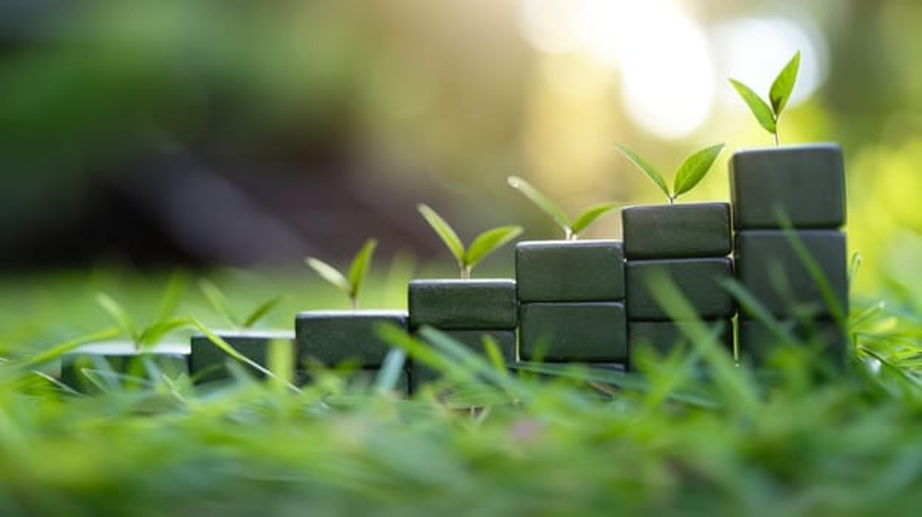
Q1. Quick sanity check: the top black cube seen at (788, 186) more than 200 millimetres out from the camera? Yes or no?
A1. Yes.

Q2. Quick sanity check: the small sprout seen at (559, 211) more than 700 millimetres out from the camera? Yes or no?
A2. No.

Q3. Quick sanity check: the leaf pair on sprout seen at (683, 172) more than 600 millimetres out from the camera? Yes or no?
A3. No.

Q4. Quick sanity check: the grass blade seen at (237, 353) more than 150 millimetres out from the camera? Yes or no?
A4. Yes.

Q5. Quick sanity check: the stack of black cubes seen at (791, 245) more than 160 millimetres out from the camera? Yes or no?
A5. Yes.

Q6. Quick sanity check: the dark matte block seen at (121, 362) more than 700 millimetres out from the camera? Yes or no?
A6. No.

